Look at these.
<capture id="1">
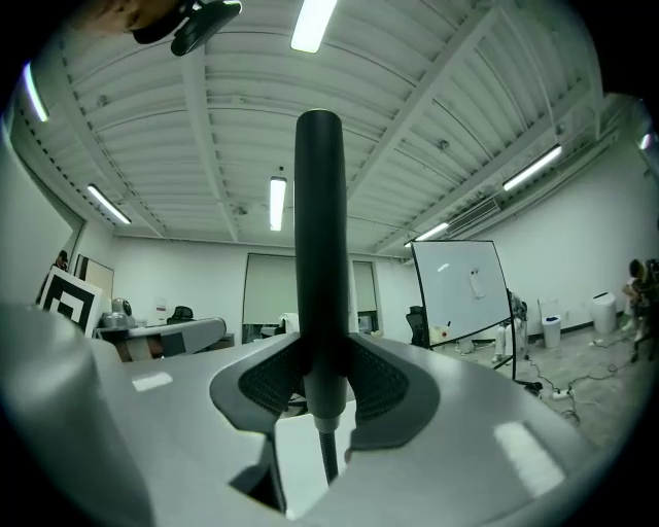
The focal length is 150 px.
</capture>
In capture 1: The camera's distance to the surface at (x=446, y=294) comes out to 108 centimetres.
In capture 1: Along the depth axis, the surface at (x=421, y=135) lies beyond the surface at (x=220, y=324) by 115 centimetres.
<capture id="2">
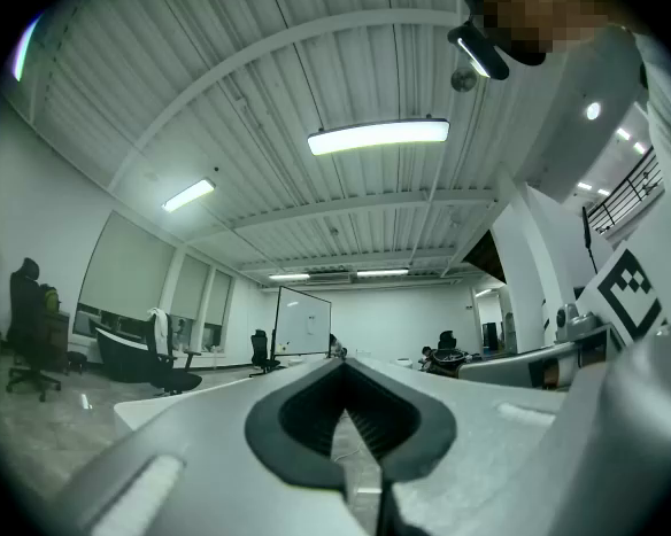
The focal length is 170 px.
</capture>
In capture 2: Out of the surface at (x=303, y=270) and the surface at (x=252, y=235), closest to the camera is the surface at (x=252, y=235).
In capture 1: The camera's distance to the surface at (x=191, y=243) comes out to 283 centimetres.
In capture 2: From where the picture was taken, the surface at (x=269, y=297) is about 511 centimetres away.
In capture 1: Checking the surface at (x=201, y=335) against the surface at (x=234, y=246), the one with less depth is the surface at (x=201, y=335).
